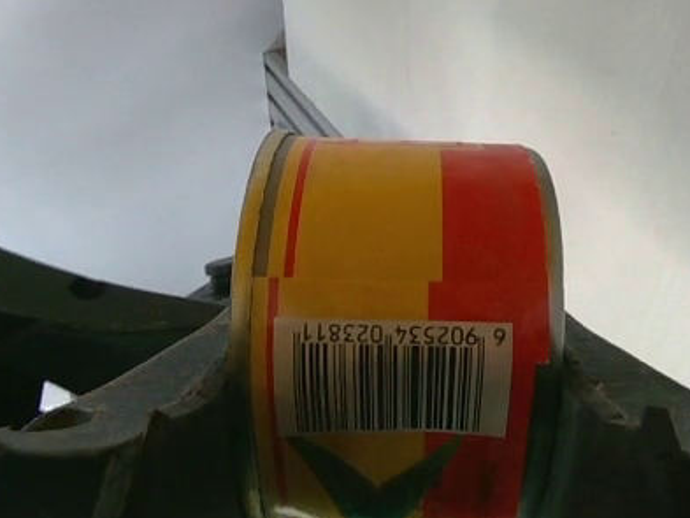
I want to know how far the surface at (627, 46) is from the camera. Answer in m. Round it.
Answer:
around 0.22 m
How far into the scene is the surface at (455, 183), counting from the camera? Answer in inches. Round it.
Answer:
around 4 in
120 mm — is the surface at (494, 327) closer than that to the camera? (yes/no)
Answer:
yes
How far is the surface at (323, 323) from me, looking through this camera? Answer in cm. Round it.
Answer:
around 10 cm
